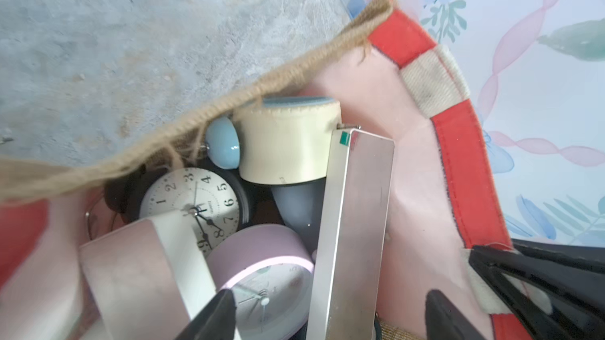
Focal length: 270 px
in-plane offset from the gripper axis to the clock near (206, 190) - Left: 10.1 centimetres; down: 3.5 centimetres.
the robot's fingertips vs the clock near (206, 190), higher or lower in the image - Lower.
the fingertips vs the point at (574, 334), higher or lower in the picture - Higher.
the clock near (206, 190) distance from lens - 21.0 centimetres.
